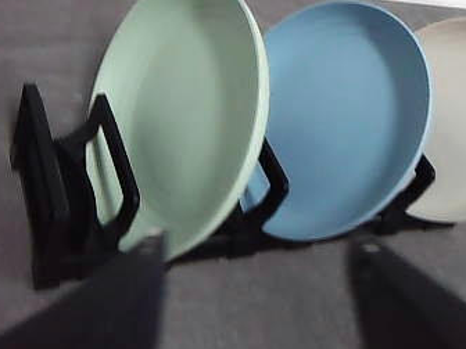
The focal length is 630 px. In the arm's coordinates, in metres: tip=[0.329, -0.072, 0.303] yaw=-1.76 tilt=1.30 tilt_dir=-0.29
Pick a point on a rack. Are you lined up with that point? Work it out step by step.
Rack: pixel (61, 191)
Spot straight below the gripper: below the image
Error right in the image: about -0.061 m
Error up in the image: about 0.200 m
Image right, in the arm's axes = (cos(yaw), sin(yaw)) = (cos(-1.76), sin(-1.76)) = (-0.188, -0.982)
Image up, in the arm's axes = (-sin(yaw), cos(yaw)) = (0.982, -0.188)
Move = error right * image right + error up * image up = -0.061 * (-0.188, -0.982) + 0.200 * (0.982, -0.188) = (0.208, 0.022) m
Goal = tip + move = (0.329, -0.072) + (0.208, 0.022) = (0.537, -0.050) m
Distance to move = sqrt(0.208^2 + 0.022^2) = 0.209 m
Lined up (within 0.02 m)? 0.209 >= 0.02, so no
